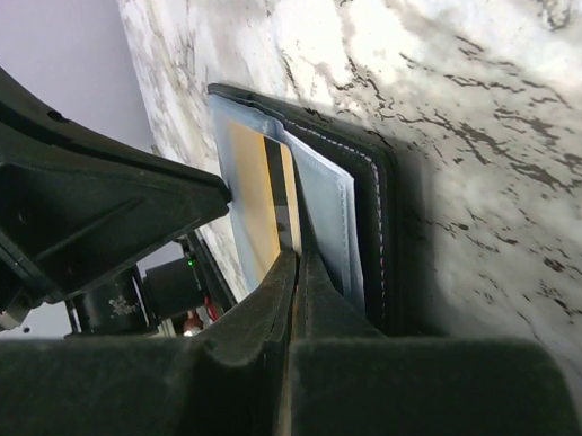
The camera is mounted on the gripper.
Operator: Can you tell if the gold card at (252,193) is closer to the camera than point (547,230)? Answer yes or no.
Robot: No.
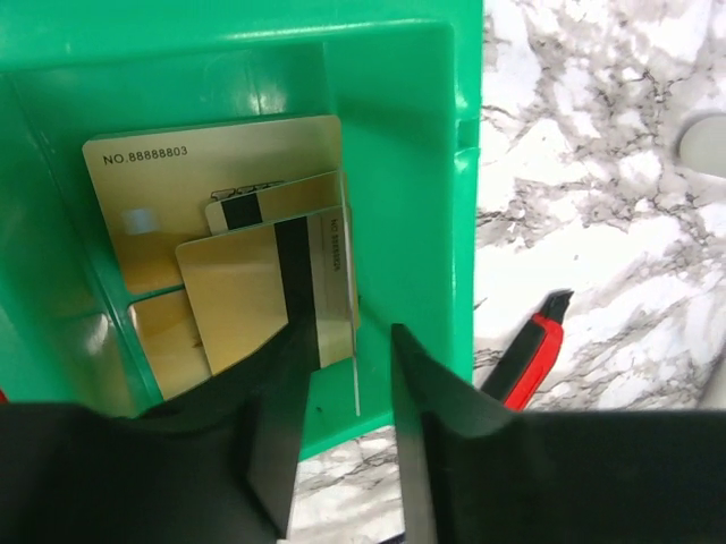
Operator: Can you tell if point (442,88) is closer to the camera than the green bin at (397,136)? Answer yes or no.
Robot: Yes.
